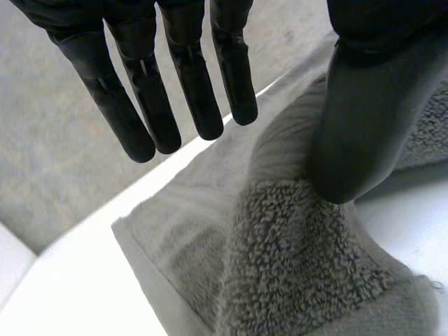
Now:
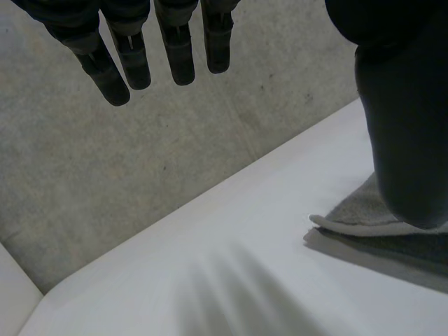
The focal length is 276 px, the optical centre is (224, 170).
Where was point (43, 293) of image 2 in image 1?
[36, 255]
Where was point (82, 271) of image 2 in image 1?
[73, 230]
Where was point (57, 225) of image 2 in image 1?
[40, 186]
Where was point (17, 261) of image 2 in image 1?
[6, 226]
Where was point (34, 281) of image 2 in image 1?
[27, 244]
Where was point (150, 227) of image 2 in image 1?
[138, 181]
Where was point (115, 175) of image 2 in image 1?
[95, 131]
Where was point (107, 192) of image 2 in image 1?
[88, 150]
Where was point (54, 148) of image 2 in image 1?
[24, 106]
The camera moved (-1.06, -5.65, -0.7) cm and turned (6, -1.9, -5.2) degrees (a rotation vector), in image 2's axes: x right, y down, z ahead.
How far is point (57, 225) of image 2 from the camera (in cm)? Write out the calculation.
Same point in image 1: (40, 186)
Lens distortion: small
With the camera's turn undone = (40, 186) rotated by (-6, 1.9, 5.2) degrees = (49, 198)
Parallax in y = 198 - 225 = -27 px
Pixels from centre = 198 - 170 = 28 px
Depth = (focal length * move down - pixels from centre * move ahead) / parallax = (276 * (-5.65) - 28 * (-0.7)) / (-27) = (-1559.4 - (-19.6)) / (-27) = -1539.8 / (-27) = 57.0 cm
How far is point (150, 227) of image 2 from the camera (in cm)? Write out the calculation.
Same point in image 1: (138, 181)
Lens distortion: small
With the camera's turn undone = (138, 181) rotated by (-6, 1.9, 5.2) degrees = (145, 202)
Parallax in y = 202 - 227 = -25 px
Pixels from centre = 202 - 170 = 32 px
Depth = (focal length * move down - pixels from centre * move ahead) / parallax = (276 * (-5.65) - 32 * (-0.7)) / (-25) = (-1559.4 - (-22.4)) / (-25) = -1537 / (-25) = 61.5 cm
